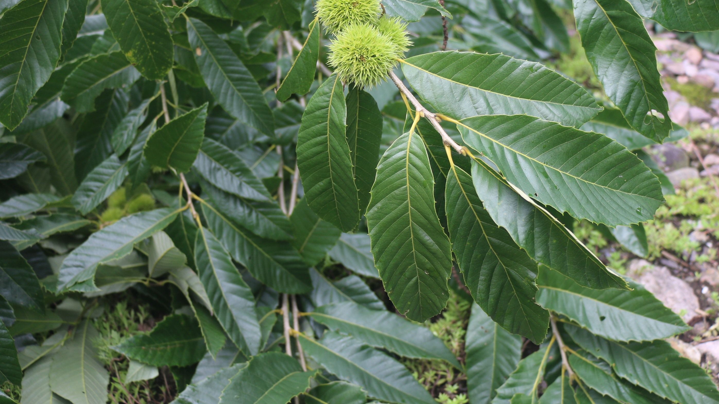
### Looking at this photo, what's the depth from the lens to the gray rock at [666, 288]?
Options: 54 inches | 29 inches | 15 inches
29 inches

